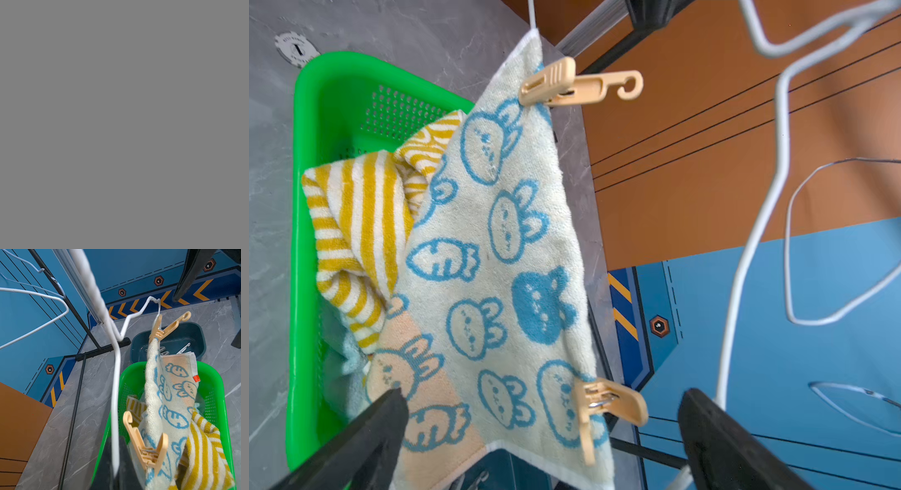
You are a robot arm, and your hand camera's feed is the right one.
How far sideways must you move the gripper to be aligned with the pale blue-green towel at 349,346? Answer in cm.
Something like 19.1 cm left.

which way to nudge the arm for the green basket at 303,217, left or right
Pretty sure it's left.

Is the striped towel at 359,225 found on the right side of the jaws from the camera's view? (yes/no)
No

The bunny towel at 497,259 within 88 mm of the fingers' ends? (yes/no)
No

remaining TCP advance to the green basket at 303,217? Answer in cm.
Approx. 13.6 cm.

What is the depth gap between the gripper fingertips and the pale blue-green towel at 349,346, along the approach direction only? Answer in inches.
Around 5.4 in forward.

